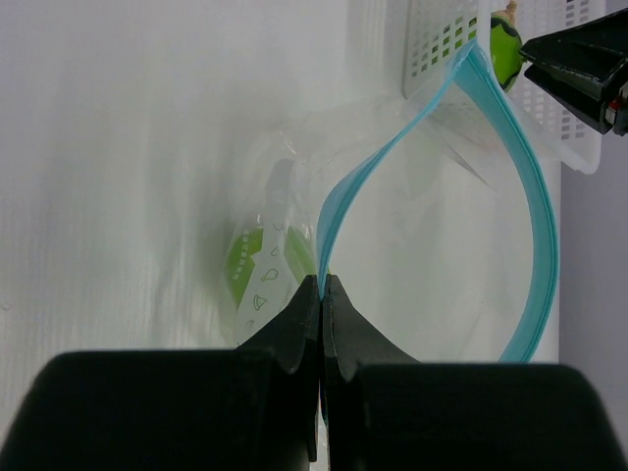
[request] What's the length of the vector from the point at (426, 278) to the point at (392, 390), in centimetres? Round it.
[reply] The distance is about 37 centimetres.
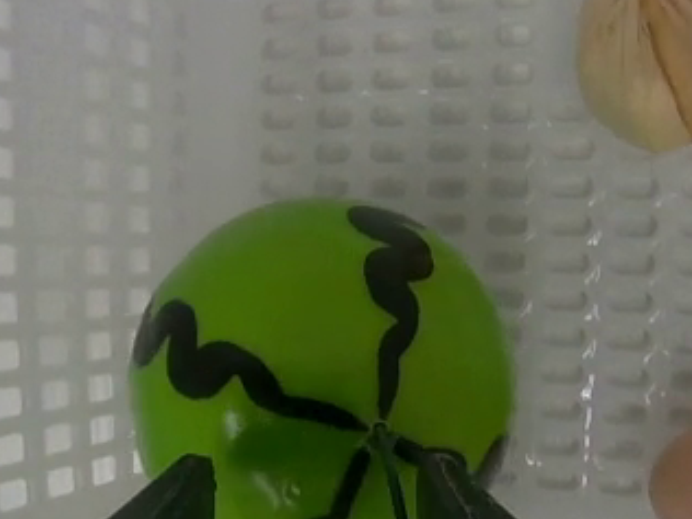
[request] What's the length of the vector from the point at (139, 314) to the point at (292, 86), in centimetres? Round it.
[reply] The distance is about 7 centimetres.
